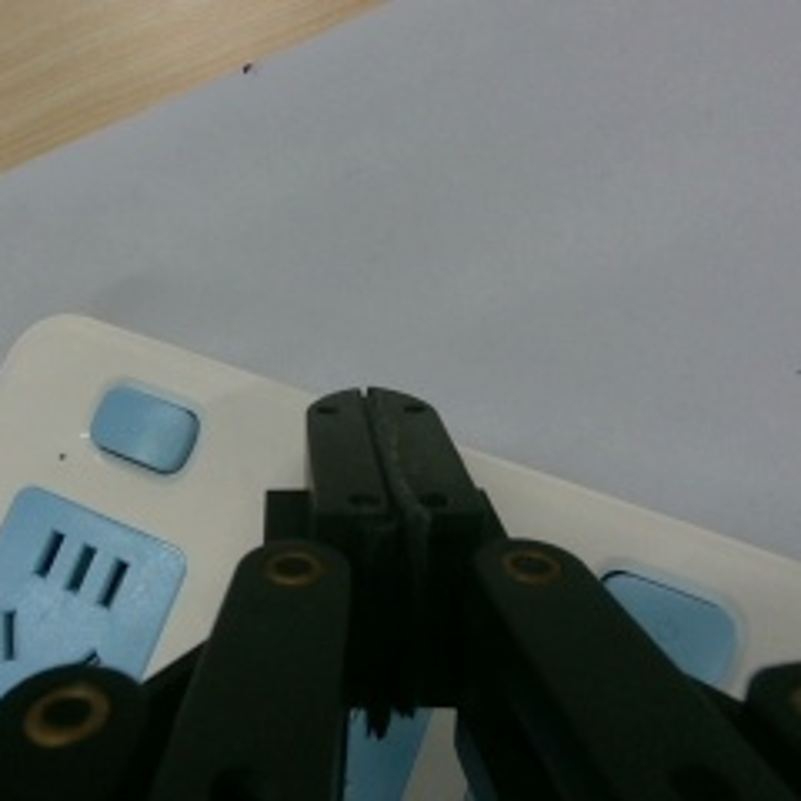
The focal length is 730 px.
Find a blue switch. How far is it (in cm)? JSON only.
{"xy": [148, 428], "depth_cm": 12.0}
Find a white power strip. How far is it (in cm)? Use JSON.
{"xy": [1, 502], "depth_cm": 12.3}
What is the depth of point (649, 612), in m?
0.099
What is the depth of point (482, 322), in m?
0.149
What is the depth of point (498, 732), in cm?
6.9
